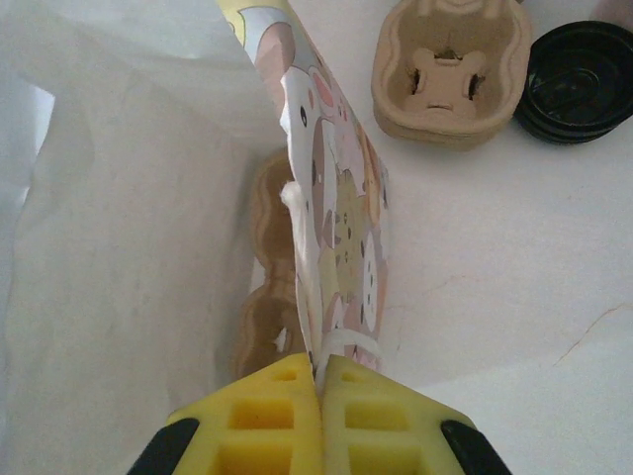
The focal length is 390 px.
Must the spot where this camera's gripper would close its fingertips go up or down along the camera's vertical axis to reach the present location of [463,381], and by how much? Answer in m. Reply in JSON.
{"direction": "down", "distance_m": 0.086}

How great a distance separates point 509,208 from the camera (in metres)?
0.331

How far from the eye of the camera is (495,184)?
0.336 meters

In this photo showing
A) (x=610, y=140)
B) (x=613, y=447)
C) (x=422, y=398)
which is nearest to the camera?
(x=422, y=398)

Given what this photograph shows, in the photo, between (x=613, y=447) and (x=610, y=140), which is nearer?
(x=613, y=447)

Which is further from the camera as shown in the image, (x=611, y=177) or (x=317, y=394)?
(x=611, y=177)

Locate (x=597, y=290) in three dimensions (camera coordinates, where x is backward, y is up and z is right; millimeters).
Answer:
(-309, -43, 227)

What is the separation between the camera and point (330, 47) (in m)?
0.383

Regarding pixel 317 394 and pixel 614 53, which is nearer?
pixel 317 394

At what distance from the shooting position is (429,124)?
10.84 inches

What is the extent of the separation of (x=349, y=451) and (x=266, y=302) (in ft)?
0.942

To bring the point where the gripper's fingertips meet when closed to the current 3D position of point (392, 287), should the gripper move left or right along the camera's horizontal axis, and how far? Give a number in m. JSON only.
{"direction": "right", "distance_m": 0.067}

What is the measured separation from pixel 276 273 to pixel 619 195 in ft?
0.955

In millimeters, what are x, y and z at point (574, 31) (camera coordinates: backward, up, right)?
(-296, 159, 200)

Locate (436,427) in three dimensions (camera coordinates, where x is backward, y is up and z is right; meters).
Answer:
(-0.062, -0.030, 0.020)

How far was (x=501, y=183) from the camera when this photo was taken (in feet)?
1.097

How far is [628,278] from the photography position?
305mm

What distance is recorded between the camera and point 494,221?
1.090ft

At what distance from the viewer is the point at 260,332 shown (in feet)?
1.102

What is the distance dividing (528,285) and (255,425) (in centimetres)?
31.1

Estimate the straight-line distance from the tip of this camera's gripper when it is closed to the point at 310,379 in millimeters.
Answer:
16

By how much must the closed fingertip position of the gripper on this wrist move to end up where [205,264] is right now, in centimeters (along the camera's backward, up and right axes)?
(-21.2, 1.2, -8.7)

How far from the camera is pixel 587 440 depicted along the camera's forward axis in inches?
11.74

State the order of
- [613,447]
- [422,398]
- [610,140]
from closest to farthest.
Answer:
[422,398] < [613,447] < [610,140]

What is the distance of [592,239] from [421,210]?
138 mm

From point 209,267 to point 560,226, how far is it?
0.291 meters
